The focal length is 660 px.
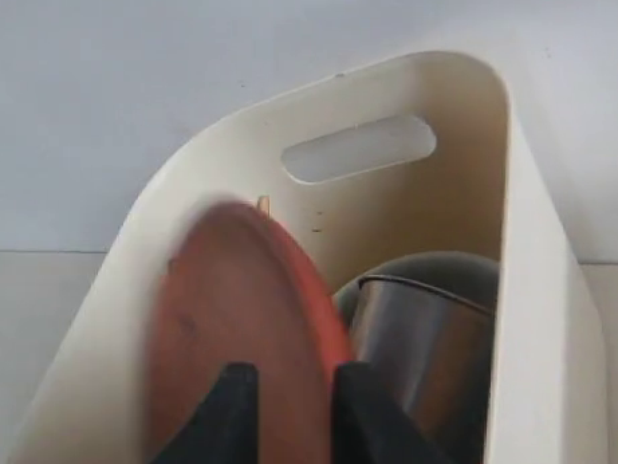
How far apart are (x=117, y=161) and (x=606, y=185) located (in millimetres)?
284

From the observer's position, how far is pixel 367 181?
0.994ft

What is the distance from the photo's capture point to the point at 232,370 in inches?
4.33

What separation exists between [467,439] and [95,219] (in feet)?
1.202

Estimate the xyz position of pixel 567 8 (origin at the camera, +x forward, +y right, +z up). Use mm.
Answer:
(207, 79, 69)

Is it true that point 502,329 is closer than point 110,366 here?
Yes

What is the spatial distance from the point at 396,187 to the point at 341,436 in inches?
8.06

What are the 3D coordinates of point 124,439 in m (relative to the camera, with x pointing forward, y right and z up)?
(0.266, -0.074, -0.083)

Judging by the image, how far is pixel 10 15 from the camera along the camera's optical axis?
324 mm

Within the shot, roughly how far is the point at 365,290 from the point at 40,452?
0.452 feet

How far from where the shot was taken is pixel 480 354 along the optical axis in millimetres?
239

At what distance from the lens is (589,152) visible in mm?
259

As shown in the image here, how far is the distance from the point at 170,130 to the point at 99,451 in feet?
0.574

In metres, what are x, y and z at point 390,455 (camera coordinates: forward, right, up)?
(0.086, 0.010, -0.029)

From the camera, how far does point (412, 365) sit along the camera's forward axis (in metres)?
0.242

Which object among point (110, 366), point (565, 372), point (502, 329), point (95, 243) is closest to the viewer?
point (502, 329)

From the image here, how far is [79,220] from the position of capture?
0.532 metres

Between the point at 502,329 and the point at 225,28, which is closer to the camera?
the point at 502,329

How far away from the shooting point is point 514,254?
0.633 ft

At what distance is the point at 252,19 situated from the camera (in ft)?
0.860

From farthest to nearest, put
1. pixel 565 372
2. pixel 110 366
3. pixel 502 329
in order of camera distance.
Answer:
pixel 110 366, pixel 565 372, pixel 502 329

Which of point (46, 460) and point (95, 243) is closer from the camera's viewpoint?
point (46, 460)

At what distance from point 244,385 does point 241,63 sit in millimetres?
210
